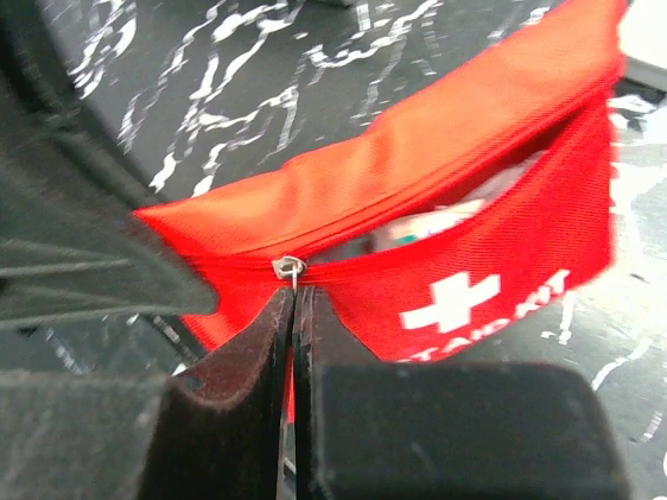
Query: Camera distance of the spot at pixel [655, 430]?
A) 8.8 inches B) 15.8 inches
Result: A
Query: Along the viewing direction, how far away is the white cross at pixel [452, 301]?
A) 13.0 inches B) 6.4 inches
Result: B
Query: Could you figure out which of the spot at pixel [382, 339] and the spot at pixel [488, 46] is farther away?
A) the spot at pixel [382, 339] B) the spot at pixel [488, 46]
Result: B
